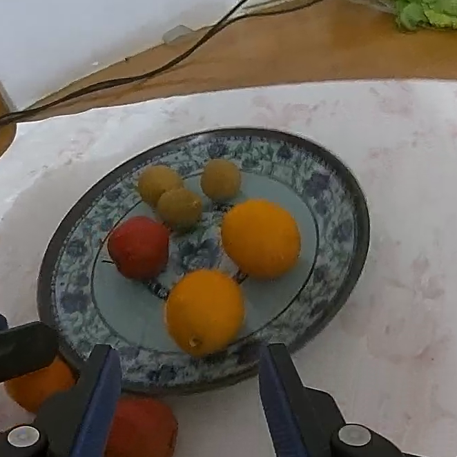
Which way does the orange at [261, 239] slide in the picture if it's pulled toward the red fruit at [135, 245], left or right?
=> left
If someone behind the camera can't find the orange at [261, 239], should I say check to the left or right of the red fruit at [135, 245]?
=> right
